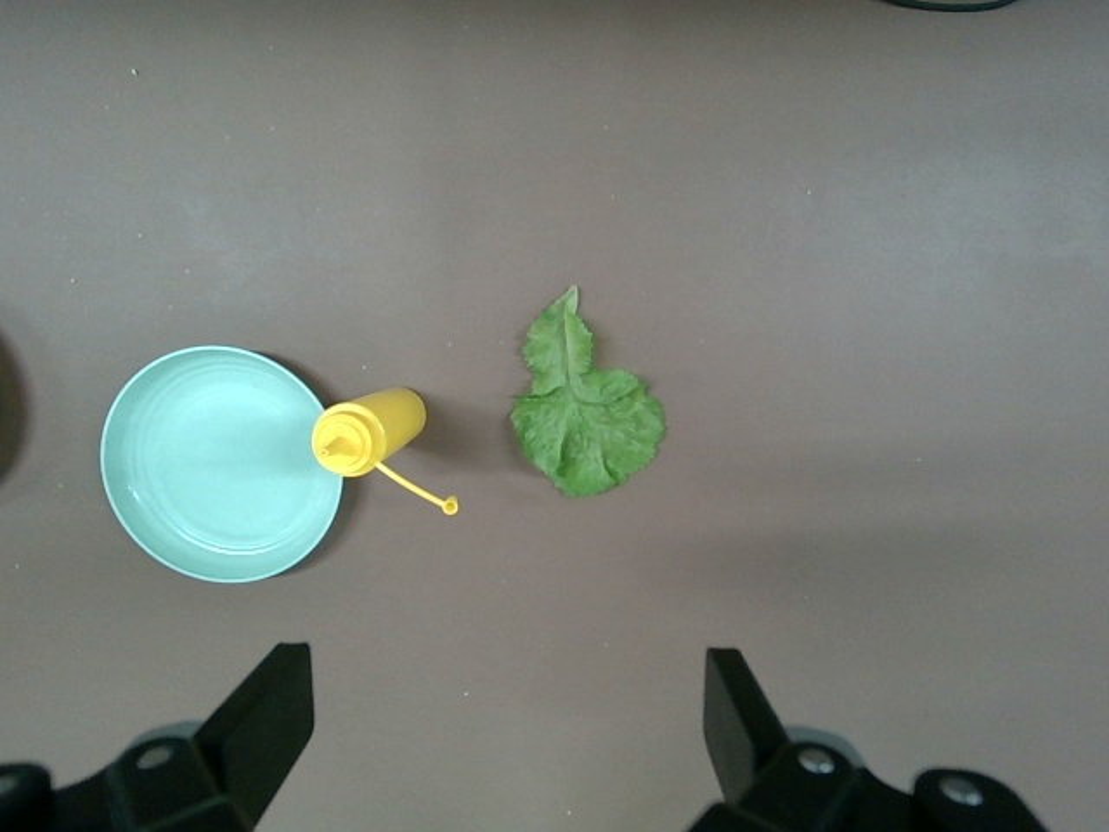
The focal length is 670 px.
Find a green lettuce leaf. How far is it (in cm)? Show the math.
Position in the image: (591, 425)
Edges: (527, 338), (627, 477)
Apparent span = √((627 - 527)² + (477 - 338)²) = 171 px
True span ≈ 14.3 cm
Distance = focal length · true span / apparent span = 670 · 14.3 / 171 = 56.0 cm
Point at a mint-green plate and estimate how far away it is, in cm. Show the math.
Position in the image: (217, 486)
Edges: (187, 350), (249, 580)
Apparent span = √((249 - 187)² + (580 - 350)²) = 238 px
True span ≈ 19.6 cm
Distance = focal length · true span / apparent span = 670 · 19.6 / 238 = 55.2 cm
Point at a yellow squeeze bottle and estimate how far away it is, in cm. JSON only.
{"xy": [356, 434], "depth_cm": 41.2}
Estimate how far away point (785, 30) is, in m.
0.521
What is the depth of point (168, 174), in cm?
53.7
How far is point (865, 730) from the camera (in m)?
0.604
